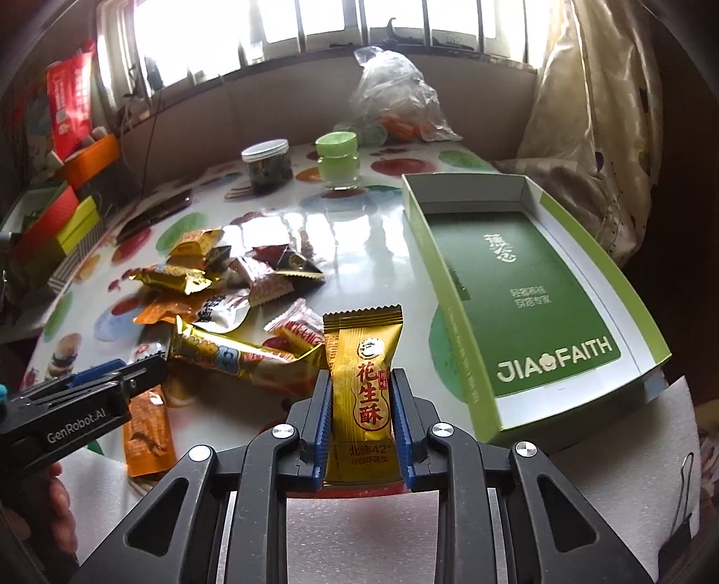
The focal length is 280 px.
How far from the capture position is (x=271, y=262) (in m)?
0.203

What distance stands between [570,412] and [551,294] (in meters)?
0.114

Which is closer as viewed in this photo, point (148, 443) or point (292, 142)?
point (148, 443)

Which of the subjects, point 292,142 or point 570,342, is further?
point 292,142

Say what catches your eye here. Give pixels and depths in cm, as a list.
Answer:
- yellow peanut-candy packet [362,350]: 11.4 cm
- open green box [454,315]: 14.9 cm

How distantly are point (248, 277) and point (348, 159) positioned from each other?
0.673ft

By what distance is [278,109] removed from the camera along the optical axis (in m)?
0.483

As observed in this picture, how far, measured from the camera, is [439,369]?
15.2 centimetres

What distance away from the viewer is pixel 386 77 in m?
0.351

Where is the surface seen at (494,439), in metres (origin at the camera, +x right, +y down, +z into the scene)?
(0.060, 0.058, 0.101)

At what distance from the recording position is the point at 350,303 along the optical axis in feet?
0.630

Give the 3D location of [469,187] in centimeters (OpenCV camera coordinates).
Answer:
(11.8, -12.6, 25.8)

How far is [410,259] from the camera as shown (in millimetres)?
218

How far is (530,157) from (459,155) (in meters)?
0.298

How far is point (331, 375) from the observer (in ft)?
0.362

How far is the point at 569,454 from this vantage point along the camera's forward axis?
0.330 feet

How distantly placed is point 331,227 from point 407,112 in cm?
30.6

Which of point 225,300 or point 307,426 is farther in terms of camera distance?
point 225,300
